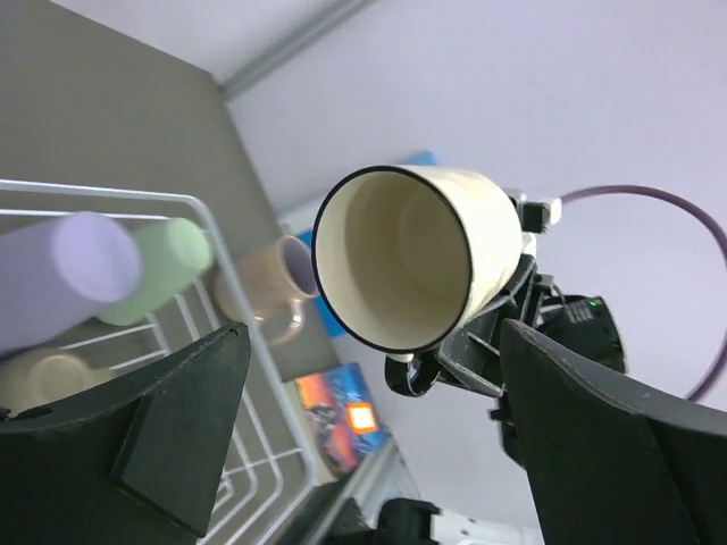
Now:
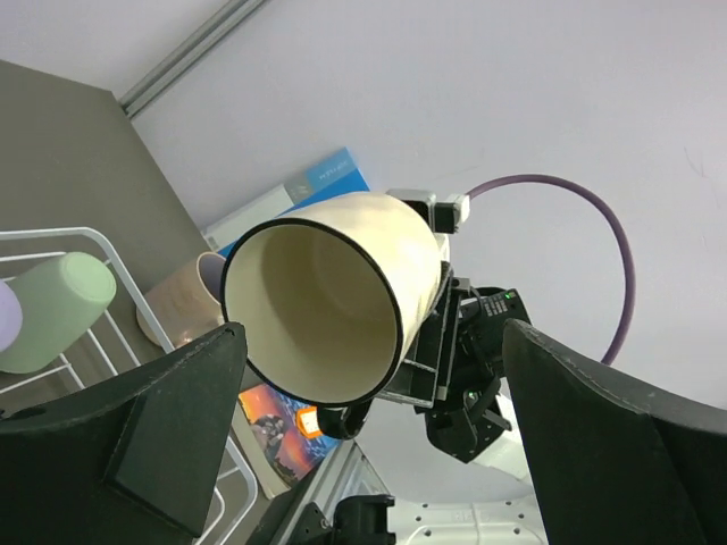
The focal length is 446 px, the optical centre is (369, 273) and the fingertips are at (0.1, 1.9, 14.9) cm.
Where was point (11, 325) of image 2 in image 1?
[128, 278]
